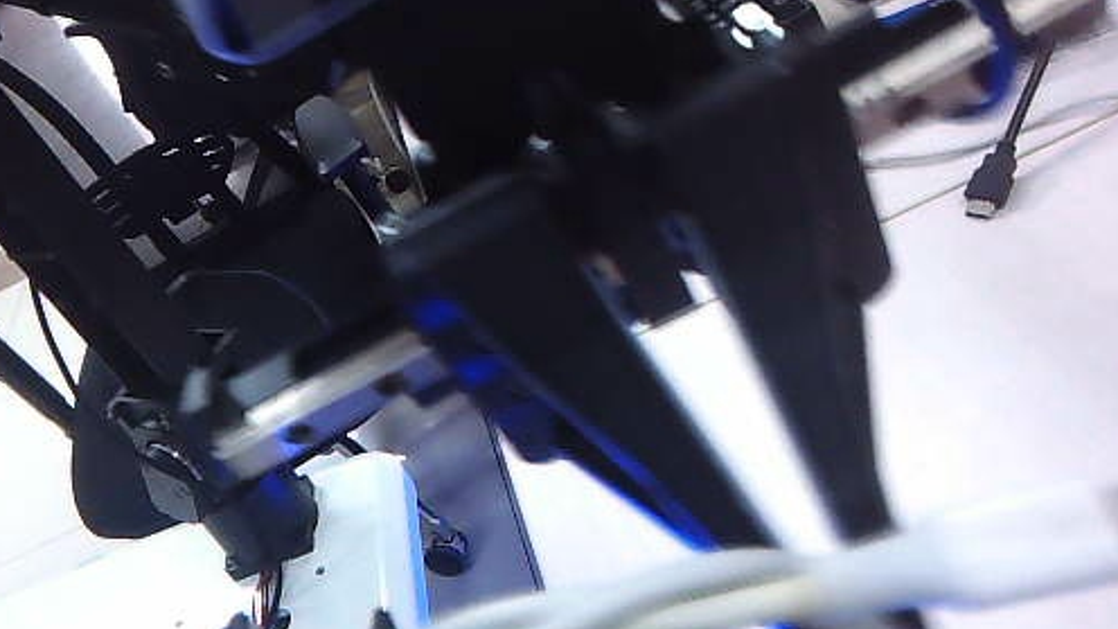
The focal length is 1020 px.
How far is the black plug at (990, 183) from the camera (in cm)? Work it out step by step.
True span ≈ 4.6 cm
Endpoints: (977, 217), (1007, 143)
Span in the image = √((1007 − 977)² + (217 − 143)²) = 80 px
Depth = focal length × true span / span in the image = 1020 × 4.6 / 80 = 58.6 cm
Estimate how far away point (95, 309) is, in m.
0.50
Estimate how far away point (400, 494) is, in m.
0.61
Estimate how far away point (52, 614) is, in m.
0.66
